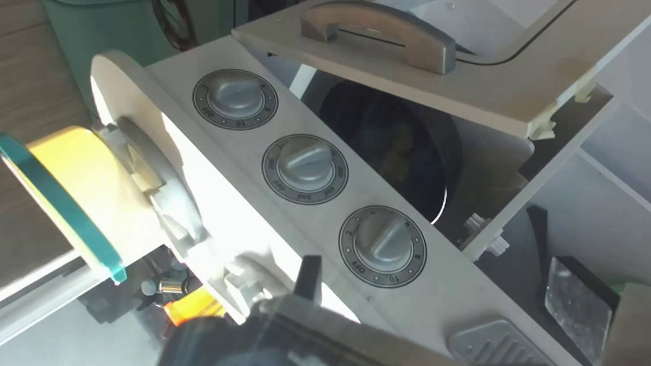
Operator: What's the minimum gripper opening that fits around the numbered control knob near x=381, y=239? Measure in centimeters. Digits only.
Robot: 5.5
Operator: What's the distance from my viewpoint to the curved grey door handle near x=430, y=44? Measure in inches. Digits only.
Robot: 9.8
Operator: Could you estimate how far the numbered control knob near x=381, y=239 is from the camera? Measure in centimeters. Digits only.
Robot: 26.2
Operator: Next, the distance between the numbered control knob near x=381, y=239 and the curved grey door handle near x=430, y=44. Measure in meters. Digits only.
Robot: 0.119
